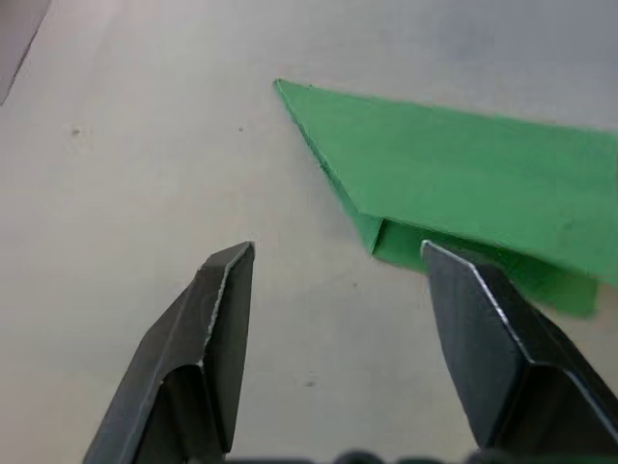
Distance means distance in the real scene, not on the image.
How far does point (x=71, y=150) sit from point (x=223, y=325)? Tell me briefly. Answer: Straight-line distance, point (x=223, y=325) to point (x=71, y=150): 6.2 inches.
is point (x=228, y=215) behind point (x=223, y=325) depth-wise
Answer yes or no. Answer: Yes.
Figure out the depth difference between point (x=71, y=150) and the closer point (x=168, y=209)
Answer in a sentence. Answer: Point (x=71, y=150) is more remote from the camera than point (x=168, y=209) by 1.0 inches.
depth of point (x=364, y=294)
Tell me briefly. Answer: Point (x=364, y=294) lies at roughly 4.9 inches from the camera.
